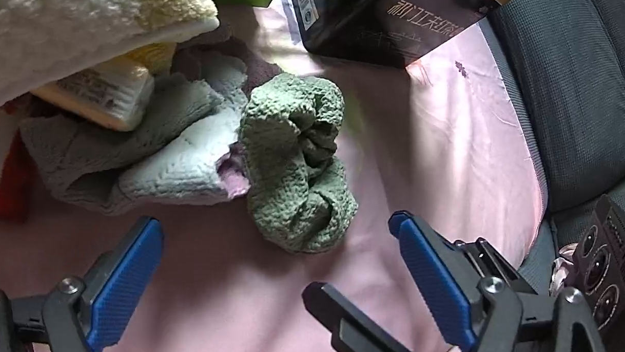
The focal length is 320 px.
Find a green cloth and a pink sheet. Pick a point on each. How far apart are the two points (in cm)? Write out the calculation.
Green cloth: pixel (303, 206), depth: about 14.2 cm
Pink sheet: pixel (220, 350), depth: about 12.7 cm
Offset in the image plane: about 8.4 cm
Depth offset = 14.2 - 12.7 = 1.5 cm
Distance = sqrt(offset in the image plane^2 + depth offset^2) = sqrt(8.4^2 + 1.5^2) = 8.5 cm
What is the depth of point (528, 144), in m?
0.509
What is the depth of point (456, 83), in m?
0.341
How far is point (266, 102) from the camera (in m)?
0.125
